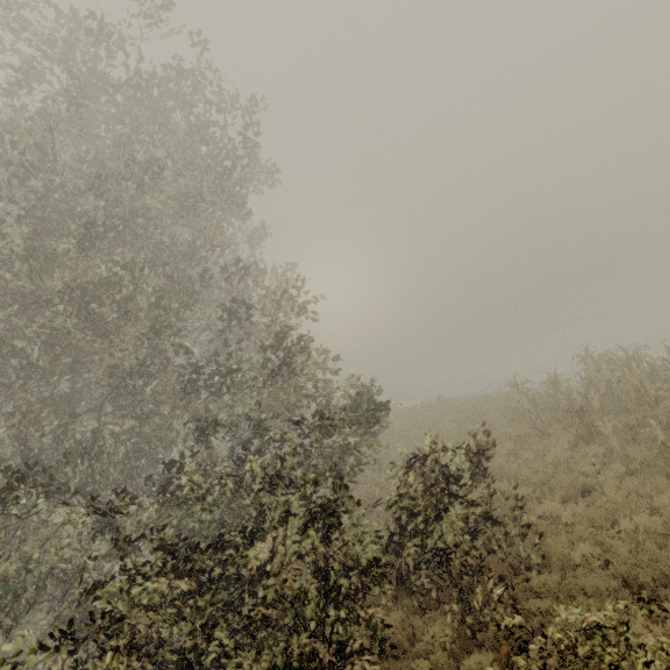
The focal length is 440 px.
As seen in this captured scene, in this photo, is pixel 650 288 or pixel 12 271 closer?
pixel 12 271

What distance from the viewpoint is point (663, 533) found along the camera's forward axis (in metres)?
8.35

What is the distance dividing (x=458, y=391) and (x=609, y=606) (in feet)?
92.5

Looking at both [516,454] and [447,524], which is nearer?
[447,524]

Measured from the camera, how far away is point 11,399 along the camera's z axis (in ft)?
26.8

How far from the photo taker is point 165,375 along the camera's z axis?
43.1 ft

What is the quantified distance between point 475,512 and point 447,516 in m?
2.02

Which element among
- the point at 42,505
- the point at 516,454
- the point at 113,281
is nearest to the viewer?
the point at 42,505

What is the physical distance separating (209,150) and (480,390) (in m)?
22.6

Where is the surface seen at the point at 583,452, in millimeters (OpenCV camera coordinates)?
(6955, 3347, 12899)

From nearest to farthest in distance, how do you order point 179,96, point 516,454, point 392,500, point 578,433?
point 392,500
point 179,96
point 578,433
point 516,454

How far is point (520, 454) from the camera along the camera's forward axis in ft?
47.9

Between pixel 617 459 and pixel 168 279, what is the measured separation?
38.1ft

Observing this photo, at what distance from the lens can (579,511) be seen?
9648 millimetres

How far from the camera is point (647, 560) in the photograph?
7.55m

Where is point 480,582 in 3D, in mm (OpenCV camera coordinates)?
(2862, 4960, 8940)

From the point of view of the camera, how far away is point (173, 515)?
8.20 meters

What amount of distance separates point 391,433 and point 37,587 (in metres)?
19.8

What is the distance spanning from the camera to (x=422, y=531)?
8.44 m

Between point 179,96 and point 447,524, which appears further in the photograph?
point 179,96

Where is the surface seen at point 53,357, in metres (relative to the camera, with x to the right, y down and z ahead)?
(-5.73, 0.46, 8.41)
